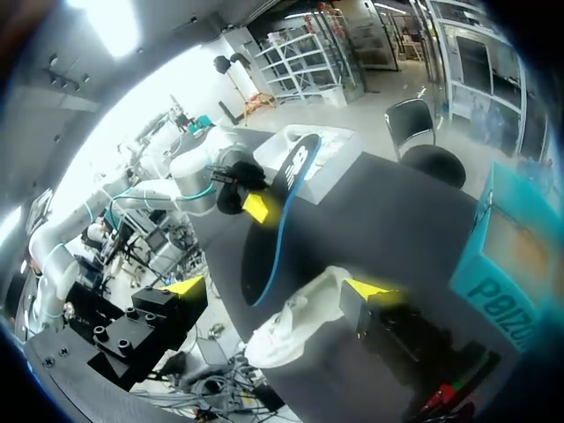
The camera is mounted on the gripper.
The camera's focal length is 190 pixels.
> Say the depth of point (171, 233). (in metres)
about 1.934 metres
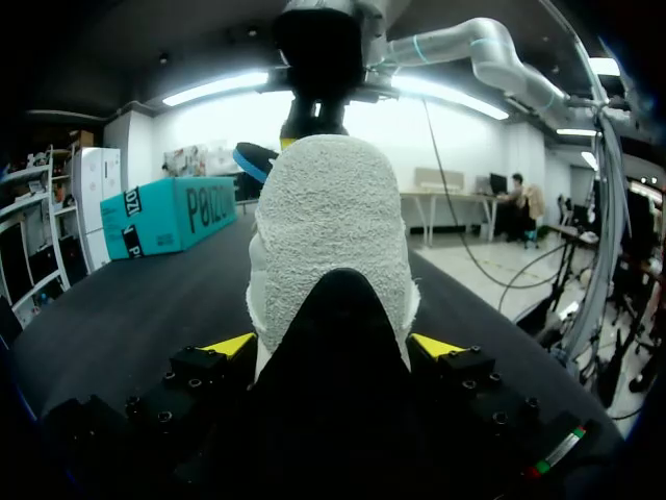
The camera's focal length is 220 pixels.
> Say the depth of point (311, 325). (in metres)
about 0.078 metres
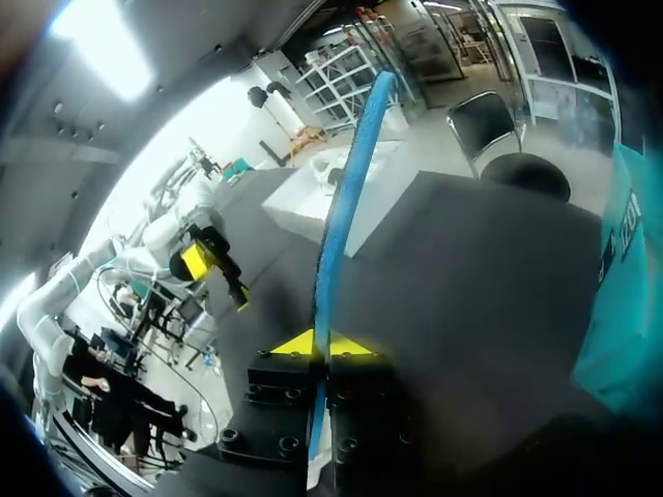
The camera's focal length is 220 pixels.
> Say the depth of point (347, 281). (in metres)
about 0.406 metres
